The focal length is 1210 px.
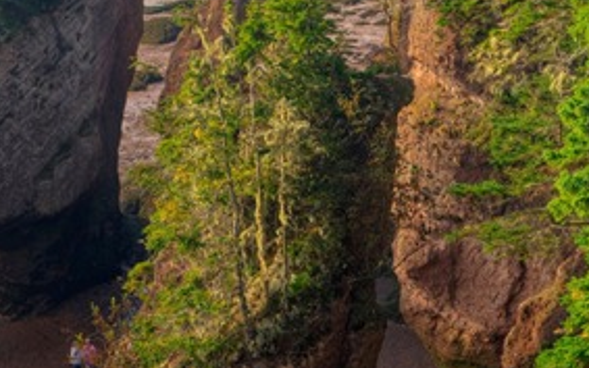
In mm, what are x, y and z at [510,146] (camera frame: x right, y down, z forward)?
(4053, -730, 23565)

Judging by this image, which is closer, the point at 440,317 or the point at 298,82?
the point at 298,82

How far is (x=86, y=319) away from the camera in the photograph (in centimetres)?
4192

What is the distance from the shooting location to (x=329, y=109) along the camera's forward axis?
2380 cm

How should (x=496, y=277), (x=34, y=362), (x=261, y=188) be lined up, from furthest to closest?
(x=34, y=362), (x=496, y=277), (x=261, y=188)

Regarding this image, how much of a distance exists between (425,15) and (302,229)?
13.3 m

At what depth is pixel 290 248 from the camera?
2202 cm

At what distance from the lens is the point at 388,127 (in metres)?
24.3

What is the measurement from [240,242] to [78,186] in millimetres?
21323

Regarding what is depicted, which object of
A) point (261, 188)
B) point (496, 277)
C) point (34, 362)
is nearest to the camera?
point (261, 188)

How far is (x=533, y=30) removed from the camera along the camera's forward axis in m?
28.6

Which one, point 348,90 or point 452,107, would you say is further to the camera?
point 452,107

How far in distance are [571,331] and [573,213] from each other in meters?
1.93

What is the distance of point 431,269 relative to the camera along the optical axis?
104 feet

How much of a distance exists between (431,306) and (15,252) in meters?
16.6

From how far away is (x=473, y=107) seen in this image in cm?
3104

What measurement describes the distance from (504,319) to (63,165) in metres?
17.2

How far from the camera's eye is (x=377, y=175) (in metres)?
23.3

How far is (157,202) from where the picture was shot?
2475cm

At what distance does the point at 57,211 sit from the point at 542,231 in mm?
23335

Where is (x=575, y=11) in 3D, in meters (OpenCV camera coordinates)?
(4.55, -2.83, 20.28)

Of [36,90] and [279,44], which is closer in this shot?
[279,44]

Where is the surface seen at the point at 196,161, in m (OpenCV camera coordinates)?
(-1.82, -0.42, 22.65)
